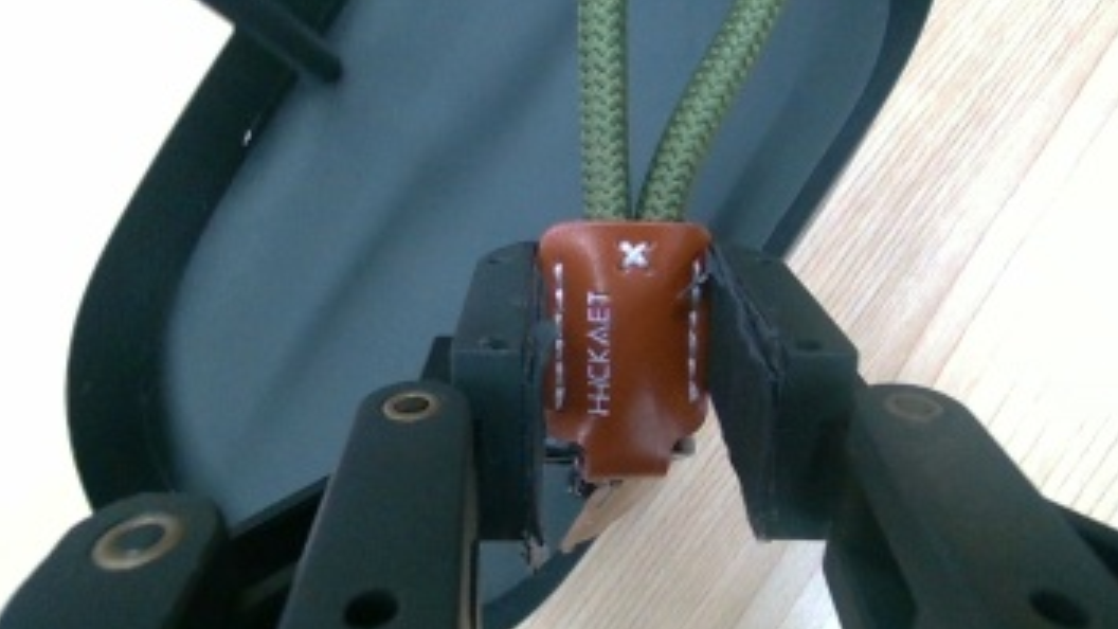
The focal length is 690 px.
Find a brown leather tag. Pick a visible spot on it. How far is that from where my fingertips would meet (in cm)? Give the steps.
Where the fingertips would meet: pixel (611, 281), depth: about 10.8 cm
Brown leather tag: pixel (624, 398), depth: about 10.0 cm
Ahead = object depth - fingertip depth = 10.0 - 10.8 = -0.8 cm
Right of the fingertips: about 0.1 cm
Down from the fingertips: about 1.7 cm
Distance = sqrt(ahead^2 + right^2 + down^2) = sqrt((-0.8)^2 + 0.1^2 + 1.7^2) = 1.9 cm
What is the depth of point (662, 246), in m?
0.098
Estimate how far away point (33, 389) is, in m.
0.219
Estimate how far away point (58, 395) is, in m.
0.218
